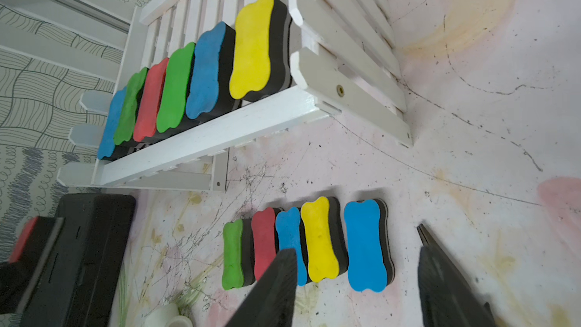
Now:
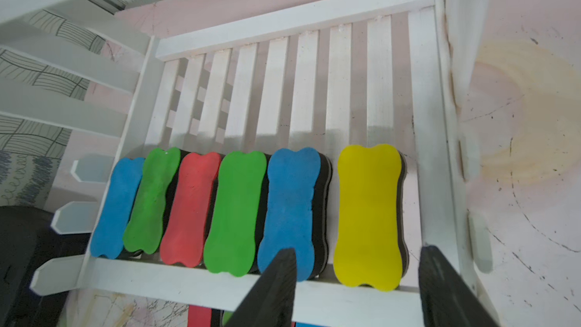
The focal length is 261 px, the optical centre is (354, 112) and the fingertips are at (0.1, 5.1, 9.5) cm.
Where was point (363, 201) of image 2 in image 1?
[247, 39]
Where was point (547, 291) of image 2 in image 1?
[485, 137]
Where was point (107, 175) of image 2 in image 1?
[107, 107]
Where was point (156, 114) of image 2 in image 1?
[143, 62]
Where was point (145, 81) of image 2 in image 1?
[132, 39]
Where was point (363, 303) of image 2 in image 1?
[255, 112]
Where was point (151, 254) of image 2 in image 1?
[129, 141]
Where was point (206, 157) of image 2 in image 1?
[160, 63]
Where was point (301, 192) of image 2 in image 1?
[213, 53]
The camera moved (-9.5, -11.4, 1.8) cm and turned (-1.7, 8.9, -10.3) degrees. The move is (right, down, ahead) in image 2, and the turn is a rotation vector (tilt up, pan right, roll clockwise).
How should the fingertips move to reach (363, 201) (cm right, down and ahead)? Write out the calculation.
In image 1: (247, 39)
Lens distortion: small
Corrected for the turn = (247, 39) rotated by (1.7, -8.9, 10.3) degrees = (212, 1)
Shift in y = 1 - 201 = -200 px
Pixels from centre = 1 - 112 = -111 px
Depth = (focal length * move down - pixels from centre * move ahead) / shift = (261 * (-11.4) - (-111) * 1.8) / (-200) = (-2975.4 - (-199.8)) / (-200) = -2775.6 / (-200) = 13.9 cm
Right of the camera ~ 0.5 cm
Down from the camera ~ 4.5 cm
From the fingertips = (right, down, depth) - fingertips = (0.5, 4.5, 13.9) - (0.1, 5.1, 9.5) = (0.4, -0.6, 4.4) cm
Between the fingers? no
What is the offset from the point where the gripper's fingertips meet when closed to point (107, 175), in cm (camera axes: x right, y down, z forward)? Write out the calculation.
In image 1: (107, 107)
Lens distortion: small
Corrected for the turn = (107, 107) rotated by (1.7, -8.9, 10.3) degrees = (22, 41)
Shift in y = 41 - 175 = -134 px
Pixels from centre = 41 - 112 = -71 px
Depth = (focal length * move down - pixels from centre * move ahead) / shift = (261 * (-11.4) - (-71) * 1.8) / (-134) = (-2975.4 - (-127.8)) / (-134) = -2847.6 / (-134) = 21.3 cm
Right of the camera ~ -20.2 cm
Down from the camera ~ 4.9 cm
From the fingertips = (right, down, depth) - fingertips = (-20.2, 4.9, 21.3) - (0.1, 5.1, 9.5) = (-20.3, -0.2, 11.8) cm
Between the fingers? no
